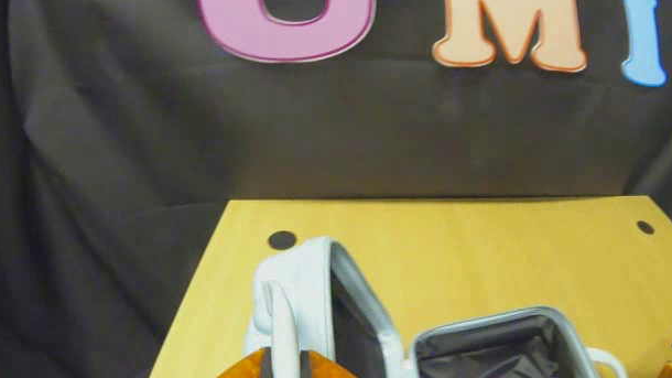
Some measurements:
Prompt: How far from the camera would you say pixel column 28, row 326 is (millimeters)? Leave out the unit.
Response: 448

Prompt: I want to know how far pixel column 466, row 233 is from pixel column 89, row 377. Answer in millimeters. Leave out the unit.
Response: 931

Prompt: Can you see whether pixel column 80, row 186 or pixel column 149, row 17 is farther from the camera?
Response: pixel column 80, row 186

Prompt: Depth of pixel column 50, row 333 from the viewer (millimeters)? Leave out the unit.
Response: 502

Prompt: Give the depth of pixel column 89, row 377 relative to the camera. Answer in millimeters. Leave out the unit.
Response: 575

